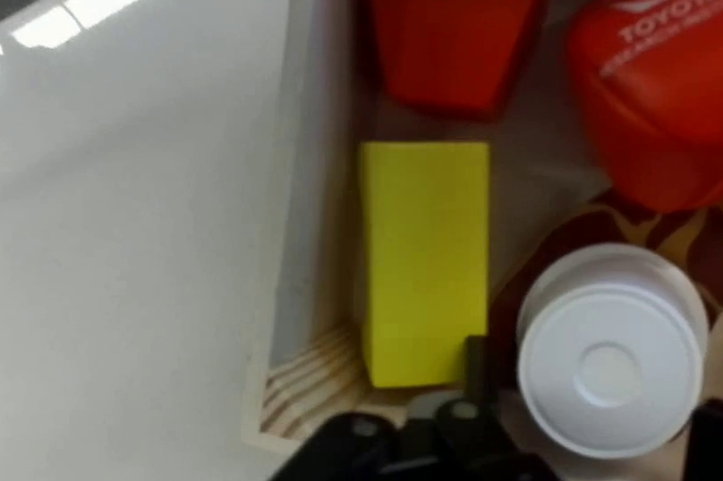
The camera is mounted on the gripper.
Question: The small white cup is the target. Which way does the yellow block at column 421, row 178 have to move in the image to reach it, right or left?
Answer: Right

Question: Which way in the image, up or down, should the robot move the yellow block at column 421, row 178 to put it at the small white cup?
Answer: Down

Question: Check this for me: is the small white cup narrower than 9 centimetres?
Answer: Yes

